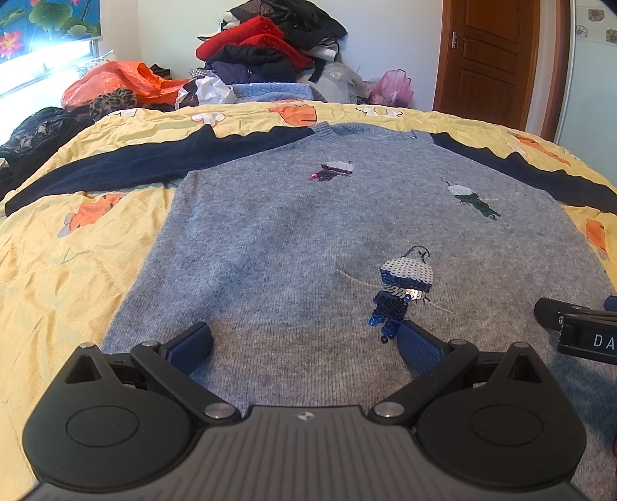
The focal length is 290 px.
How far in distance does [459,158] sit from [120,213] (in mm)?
423

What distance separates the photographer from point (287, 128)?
386mm

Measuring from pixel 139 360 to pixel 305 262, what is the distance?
12.3 cm

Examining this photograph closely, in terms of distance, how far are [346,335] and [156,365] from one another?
3.72 inches

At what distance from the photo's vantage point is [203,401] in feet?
0.204

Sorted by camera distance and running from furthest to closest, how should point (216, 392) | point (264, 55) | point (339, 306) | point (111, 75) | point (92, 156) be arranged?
1. point (264, 55)
2. point (111, 75)
3. point (92, 156)
4. point (339, 306)
5. point (216, 392)

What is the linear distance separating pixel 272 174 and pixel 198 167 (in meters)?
0.086

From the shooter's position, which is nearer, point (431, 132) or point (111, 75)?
point (431, 132)

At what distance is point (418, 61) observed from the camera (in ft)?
5.768

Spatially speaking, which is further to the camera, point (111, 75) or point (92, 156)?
point (111, 75)

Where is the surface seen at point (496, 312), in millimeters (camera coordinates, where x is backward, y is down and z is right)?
(-149, 35, 119)

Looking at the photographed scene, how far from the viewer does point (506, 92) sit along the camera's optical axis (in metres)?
1.677

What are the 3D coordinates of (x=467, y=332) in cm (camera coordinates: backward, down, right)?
(-14.0, 4.3, 9.2)

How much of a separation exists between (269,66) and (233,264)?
62.30 inches

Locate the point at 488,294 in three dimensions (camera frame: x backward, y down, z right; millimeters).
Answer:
(-161, 25, 120)

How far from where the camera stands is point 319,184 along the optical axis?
0.866 ft

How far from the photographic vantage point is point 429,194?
0.856 ft

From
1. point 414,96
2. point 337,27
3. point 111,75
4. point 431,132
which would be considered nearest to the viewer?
point 431,132

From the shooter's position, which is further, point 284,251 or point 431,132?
point 431,132

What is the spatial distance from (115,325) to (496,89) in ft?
8.855

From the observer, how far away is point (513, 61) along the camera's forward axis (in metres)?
1.479

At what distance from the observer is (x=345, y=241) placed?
0.201 metres

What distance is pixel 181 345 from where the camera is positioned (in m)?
0.104
